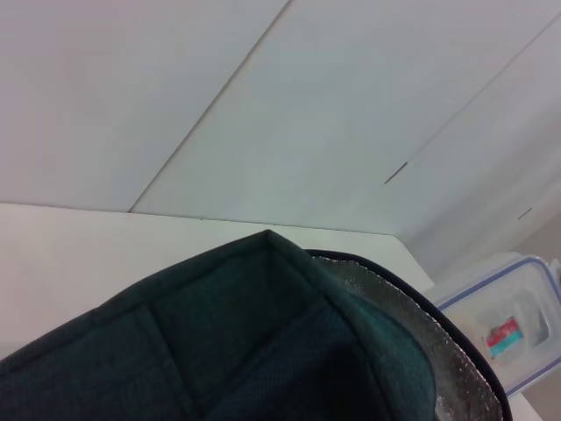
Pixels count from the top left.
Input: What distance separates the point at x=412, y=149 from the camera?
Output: 0.687 meters, roughly.
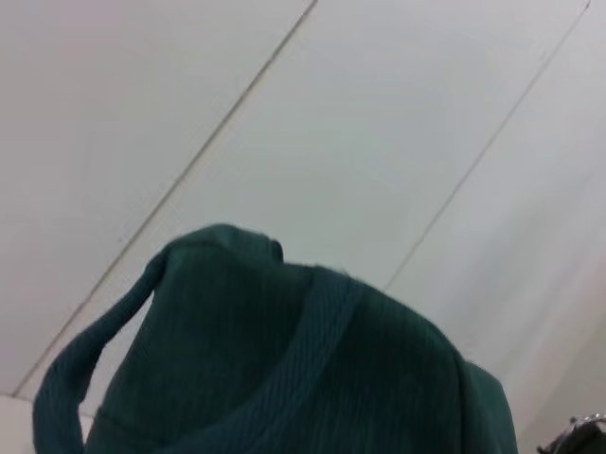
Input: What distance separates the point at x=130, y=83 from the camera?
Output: 0.400 meters, roughly.
